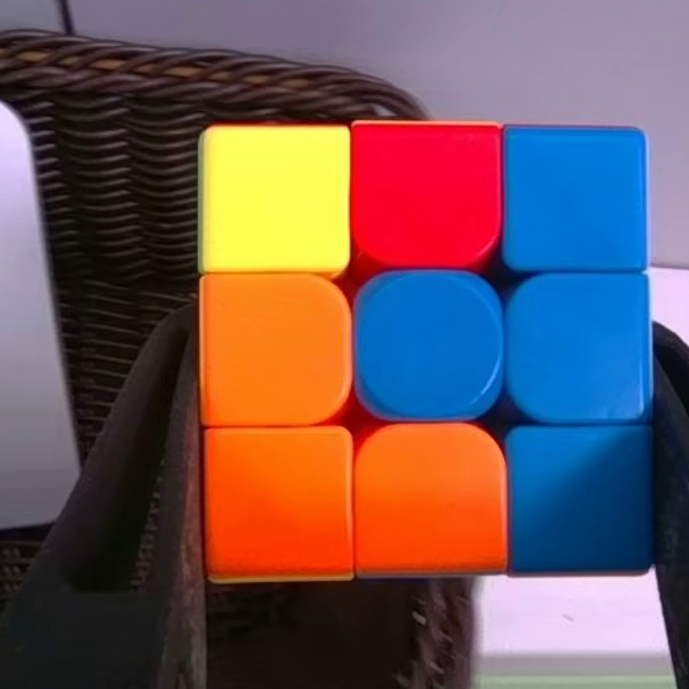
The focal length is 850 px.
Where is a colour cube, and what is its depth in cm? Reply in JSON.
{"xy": [429, 343], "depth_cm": 10.8}
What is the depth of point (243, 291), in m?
0.11
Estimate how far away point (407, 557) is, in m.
0.11
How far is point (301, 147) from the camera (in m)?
0.11
